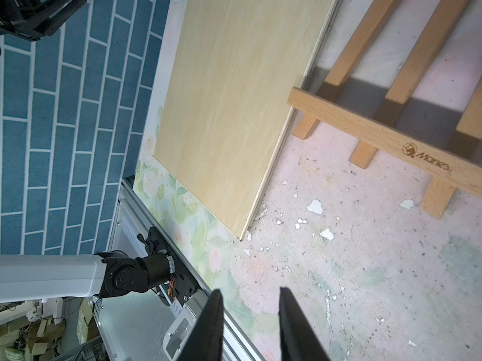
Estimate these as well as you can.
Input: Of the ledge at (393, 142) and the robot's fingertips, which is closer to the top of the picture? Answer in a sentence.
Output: The ledge at (393, 142) is closer to the top edge than the robot's fingertips.
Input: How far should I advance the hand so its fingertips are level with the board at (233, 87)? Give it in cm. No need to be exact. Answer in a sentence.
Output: Ignoring sideways offset, the board at (233, 87) is ahead of the fingertips along the gripper's pointing direction by 33 centimeters.
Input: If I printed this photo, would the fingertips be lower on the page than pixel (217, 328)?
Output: No.
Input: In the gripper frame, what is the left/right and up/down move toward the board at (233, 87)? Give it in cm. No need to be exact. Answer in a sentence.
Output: To line the gripper up with the board at (233, 87) in its own frame, it should move 2 centimeters to the left and 4 centimeters up.
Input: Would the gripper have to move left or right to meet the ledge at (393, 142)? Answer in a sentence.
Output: With the gripper as reference, the ledge at (393, 142) sits to the right.
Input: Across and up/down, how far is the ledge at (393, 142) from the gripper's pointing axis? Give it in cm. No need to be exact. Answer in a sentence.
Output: The alignment correction needed for the ledge at (393, 142) in the tool frame is 13 centimeters to the right and 2 centimeters up.
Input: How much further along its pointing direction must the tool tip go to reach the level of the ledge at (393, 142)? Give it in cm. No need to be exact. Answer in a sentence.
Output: For the fingertips to be even with the ledge at (393, 142), the arm must advance 13 centimeters.
